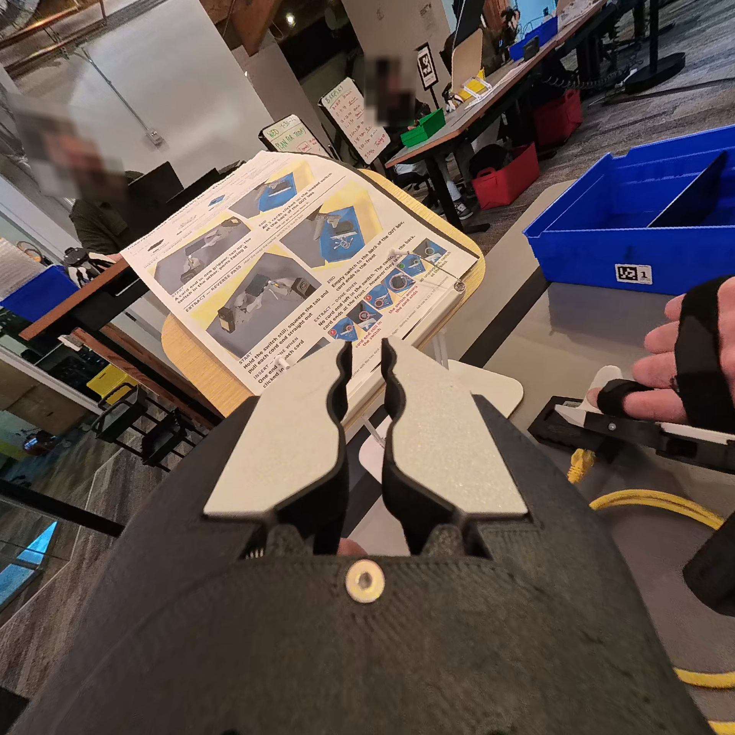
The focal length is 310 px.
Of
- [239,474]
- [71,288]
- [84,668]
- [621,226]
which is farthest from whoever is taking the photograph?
[71,288]

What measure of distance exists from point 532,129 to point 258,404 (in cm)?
372.9

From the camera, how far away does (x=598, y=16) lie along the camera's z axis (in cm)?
244.8

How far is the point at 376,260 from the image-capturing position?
0.365 m

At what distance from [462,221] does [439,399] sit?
3.040m

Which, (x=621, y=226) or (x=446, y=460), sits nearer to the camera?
(x=446, y=460)

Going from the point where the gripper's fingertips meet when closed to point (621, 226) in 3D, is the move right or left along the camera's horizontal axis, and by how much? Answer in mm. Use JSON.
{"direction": "right", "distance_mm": 430}

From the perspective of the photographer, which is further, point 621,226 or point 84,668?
point 621,226

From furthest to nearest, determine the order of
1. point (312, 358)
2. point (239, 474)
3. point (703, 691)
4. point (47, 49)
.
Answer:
point (47, 49) > point (703, 691) > point (312, 358) > point (239, 474)

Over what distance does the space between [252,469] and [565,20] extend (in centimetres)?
401.0

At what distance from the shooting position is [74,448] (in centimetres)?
460.0

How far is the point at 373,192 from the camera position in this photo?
391 mm

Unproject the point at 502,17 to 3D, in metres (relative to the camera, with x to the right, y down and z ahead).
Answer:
(1.327, -3.428, 3.023)

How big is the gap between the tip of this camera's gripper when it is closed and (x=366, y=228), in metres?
0.283

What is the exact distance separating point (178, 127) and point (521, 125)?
359.0cm

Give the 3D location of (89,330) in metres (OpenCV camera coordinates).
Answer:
(-1.077, -0.143, 1.194)

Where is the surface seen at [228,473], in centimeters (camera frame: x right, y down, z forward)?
(-3.2, 2.4, 7.1)

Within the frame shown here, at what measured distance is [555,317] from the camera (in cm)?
46.8

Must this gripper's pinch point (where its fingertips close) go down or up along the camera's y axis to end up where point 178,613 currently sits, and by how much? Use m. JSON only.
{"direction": "down", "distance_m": 0.047}

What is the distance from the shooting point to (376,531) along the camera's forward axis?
38.9 cm

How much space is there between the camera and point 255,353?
32.9 cm

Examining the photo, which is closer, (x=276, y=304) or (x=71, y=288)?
(x=276, y=304)

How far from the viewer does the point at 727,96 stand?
1.872 metres

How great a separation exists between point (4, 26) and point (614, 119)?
4409 millimetres

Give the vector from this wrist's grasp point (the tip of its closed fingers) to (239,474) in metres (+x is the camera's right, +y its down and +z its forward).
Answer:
(-0.029, 0.035, -0.072)

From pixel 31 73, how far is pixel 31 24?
2.438ft

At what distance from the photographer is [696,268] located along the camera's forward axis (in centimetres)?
34.4
